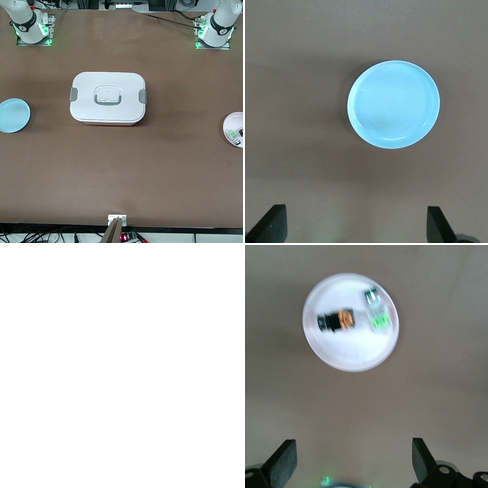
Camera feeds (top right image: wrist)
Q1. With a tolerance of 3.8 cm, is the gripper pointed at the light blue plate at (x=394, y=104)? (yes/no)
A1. No

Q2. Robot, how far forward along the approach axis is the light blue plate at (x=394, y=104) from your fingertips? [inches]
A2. 13.2

